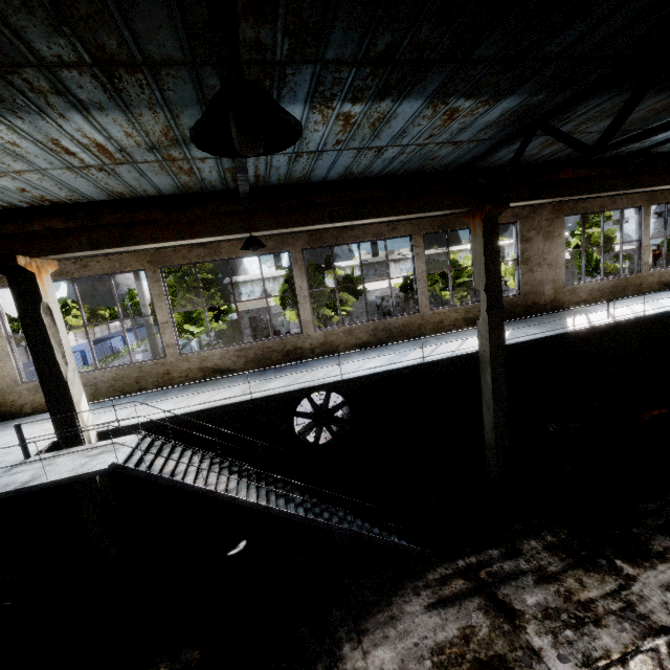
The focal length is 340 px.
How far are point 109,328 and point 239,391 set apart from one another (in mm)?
69355

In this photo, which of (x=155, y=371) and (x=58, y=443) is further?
(x=155, y=371)

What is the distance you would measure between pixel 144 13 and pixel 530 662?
34.1ft

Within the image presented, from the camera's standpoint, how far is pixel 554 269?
1252 centimetres

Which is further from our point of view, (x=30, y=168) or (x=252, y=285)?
(x=252, y=285)

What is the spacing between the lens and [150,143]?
6.28 meters

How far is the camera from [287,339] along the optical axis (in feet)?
34.8

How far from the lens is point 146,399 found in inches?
366

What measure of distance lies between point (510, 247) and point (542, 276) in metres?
56.8

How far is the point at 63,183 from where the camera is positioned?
750 centimetres

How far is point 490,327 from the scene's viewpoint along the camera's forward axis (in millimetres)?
8680

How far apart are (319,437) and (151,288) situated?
693 centimetres

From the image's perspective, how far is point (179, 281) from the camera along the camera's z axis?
85.6 ft

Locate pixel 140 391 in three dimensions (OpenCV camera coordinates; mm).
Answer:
(-5702, 1644, 9836)

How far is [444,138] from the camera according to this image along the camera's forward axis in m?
8.21

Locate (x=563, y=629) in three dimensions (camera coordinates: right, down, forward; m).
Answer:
(4.06, 5.23, 5.95)

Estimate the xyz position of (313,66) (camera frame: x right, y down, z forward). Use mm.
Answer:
(-304, -3807, 4750)

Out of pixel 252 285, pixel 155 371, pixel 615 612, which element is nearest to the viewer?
pixel 615 612

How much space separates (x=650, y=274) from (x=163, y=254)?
1816 centimetres

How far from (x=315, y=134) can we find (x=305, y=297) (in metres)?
4.72

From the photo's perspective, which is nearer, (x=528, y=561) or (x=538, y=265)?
(x=528, y=561)

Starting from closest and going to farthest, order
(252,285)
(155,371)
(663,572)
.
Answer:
(663,572), (155,371), (252,285)

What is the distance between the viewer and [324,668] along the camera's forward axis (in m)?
5.89
